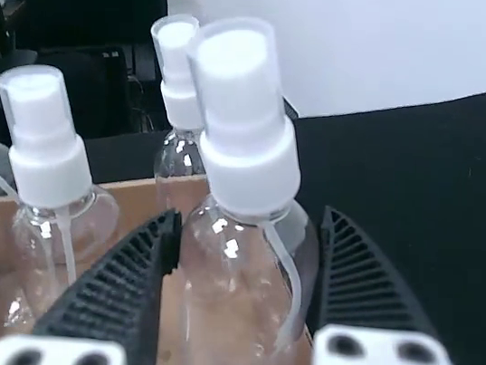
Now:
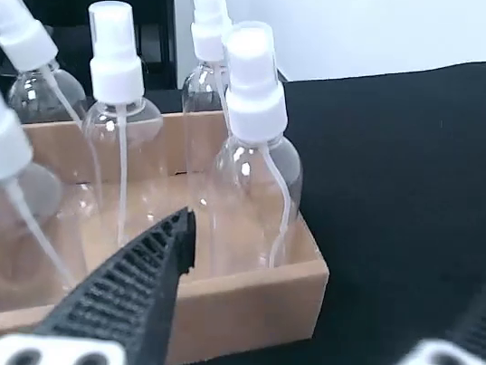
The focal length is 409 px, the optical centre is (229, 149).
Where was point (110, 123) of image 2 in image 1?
[47, 229]
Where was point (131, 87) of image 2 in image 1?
[72, 183]
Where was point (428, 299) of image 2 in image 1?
out of view
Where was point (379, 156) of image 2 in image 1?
[405, 217]
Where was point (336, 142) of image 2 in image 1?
[351, 200]
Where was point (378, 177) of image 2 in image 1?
[408, 249]
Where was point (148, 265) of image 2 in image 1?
on the gripper
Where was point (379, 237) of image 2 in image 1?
hidden
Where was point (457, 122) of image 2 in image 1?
out of view
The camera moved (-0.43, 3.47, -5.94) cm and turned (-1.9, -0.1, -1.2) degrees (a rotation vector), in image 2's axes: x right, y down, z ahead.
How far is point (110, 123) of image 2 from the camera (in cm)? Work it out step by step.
Match in image 1: (47, 229)
Lens distortion: small
With the camera's turn undone = (47, 229) rotated by (1.9, 0.1, 1.2) degrees = (47, 211)
Parallax in y = 211 - 123 = 88 px
Pixels from centre = 211 - 149 = 62 px
Depth = (focal length × move down - pixels from centre × move ahead) / parallax = (409 × 3.47 - 62 × (-5.94)) / 88 = (1419.23 - (-368.28)) / 88 = 1787.51 / 88 = 20.3 cm
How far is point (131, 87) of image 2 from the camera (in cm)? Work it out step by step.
Match in image 1: (72, 183)
Lens distortion: small
With the camera's turn undone = (72, 183) rotated by (1.9, 0.1, 1.2) degrees = (73, 166)
Parallax in y = 166 - 87 = 79 px
Pixels from centre = 166 - 149 = 17 px
Depth = (focal length × move down - pixels from centre × move ahead) / parallax = (409 × 3.47 - 17 × (-5.94)) / 79 = (1419.23 - (-100.98)) / 79 = 1520.21 / 79 = 19.2 cm
